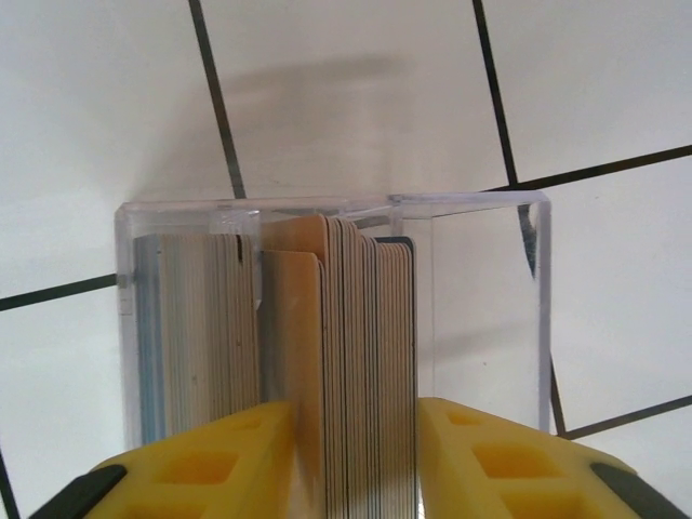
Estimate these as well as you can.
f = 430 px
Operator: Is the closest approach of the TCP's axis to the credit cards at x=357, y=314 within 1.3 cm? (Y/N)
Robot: N
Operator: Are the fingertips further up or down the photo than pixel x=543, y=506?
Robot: up
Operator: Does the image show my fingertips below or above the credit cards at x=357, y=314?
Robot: below
